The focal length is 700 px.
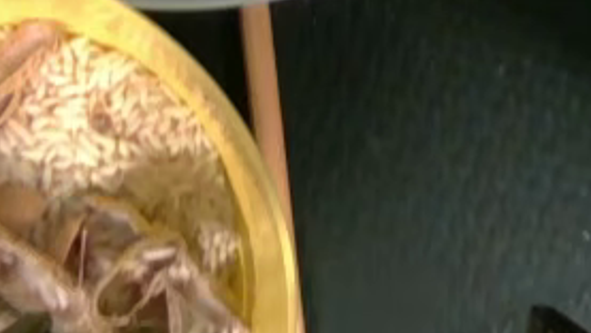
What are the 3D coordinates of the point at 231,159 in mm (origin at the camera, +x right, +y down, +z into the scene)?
(-11, -2, 120)

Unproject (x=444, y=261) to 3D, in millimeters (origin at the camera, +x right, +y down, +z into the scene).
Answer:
(36, 22, 169)

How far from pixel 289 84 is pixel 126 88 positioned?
1.50 inches

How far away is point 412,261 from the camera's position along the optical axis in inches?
6.64

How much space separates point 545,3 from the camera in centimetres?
15.8

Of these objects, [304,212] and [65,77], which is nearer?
[65,77]

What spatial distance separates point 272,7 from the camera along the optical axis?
0.158 m

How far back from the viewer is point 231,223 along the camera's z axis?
13.6 cm

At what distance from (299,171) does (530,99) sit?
5.7cm

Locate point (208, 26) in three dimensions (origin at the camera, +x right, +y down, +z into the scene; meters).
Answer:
(-0.020, -0.032, 0.158)

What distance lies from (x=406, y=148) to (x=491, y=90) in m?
0.024

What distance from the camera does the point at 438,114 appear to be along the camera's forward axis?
163 millimetres

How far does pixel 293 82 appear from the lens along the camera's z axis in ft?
0.527

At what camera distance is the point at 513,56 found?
160 millimetres

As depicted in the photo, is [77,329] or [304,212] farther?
[304,212]

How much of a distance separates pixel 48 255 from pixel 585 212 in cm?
12.3

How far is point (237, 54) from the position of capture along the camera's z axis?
0.159 metres

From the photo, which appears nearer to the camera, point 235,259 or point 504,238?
point 235,259

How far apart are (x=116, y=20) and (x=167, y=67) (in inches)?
0.47

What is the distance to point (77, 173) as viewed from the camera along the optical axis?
0.145 metres

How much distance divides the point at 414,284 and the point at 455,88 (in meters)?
0.048
